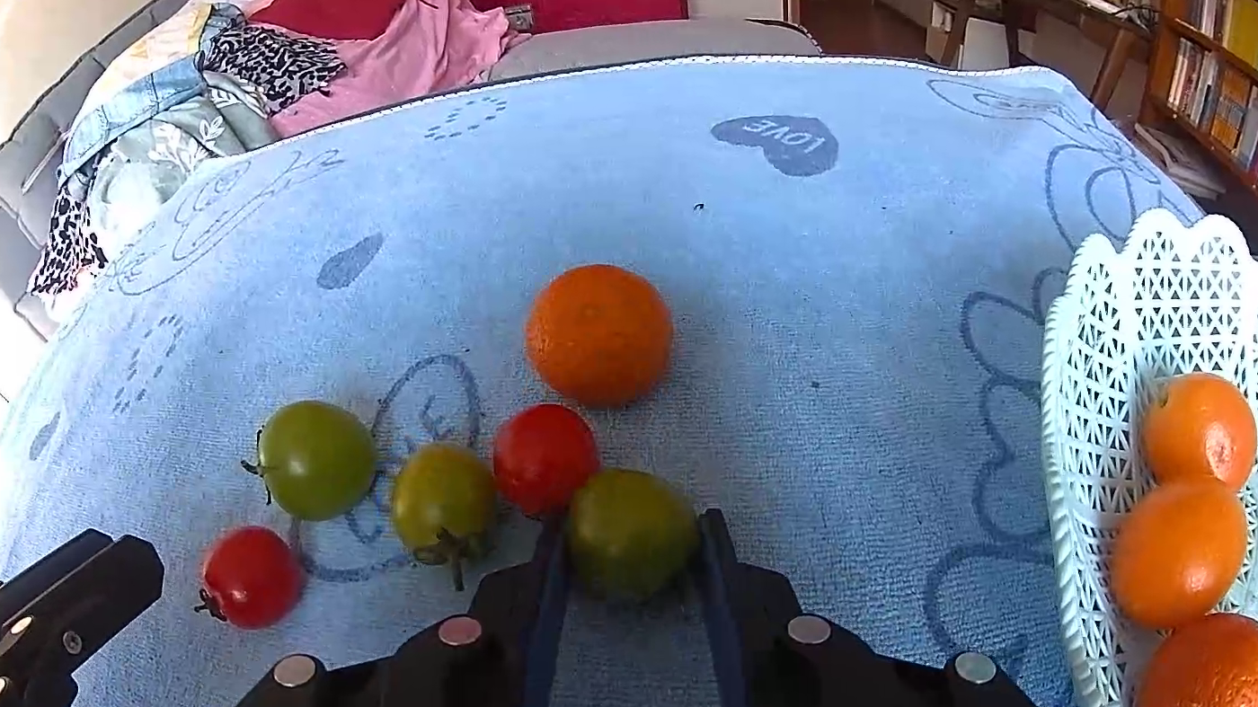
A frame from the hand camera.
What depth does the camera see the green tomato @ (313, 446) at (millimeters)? 128 mm.
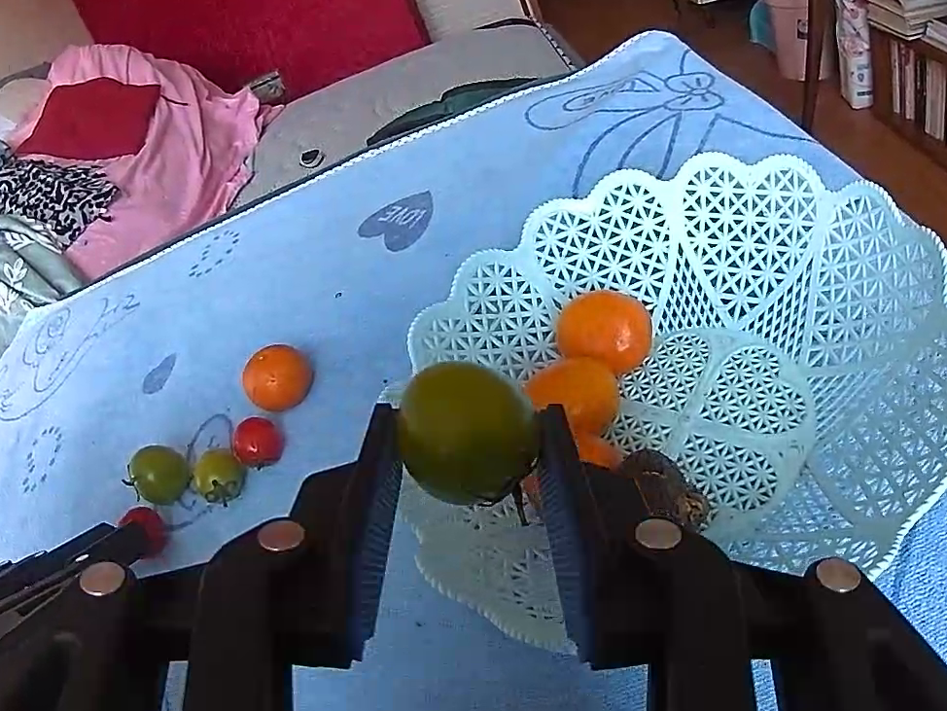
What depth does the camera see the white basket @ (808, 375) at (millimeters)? 210 mm.
